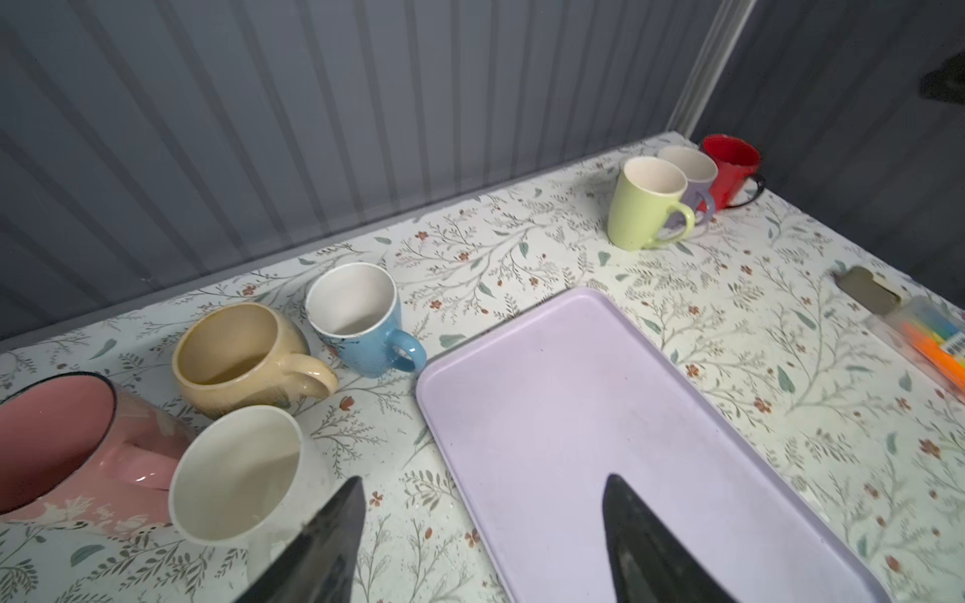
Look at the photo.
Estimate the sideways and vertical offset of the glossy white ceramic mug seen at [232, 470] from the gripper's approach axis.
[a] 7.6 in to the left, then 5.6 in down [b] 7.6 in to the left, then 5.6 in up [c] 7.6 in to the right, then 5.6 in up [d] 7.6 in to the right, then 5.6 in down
a
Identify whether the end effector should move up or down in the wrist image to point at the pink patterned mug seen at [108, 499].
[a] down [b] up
a
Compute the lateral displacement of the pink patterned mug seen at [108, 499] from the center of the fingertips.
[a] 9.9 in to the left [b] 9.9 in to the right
a
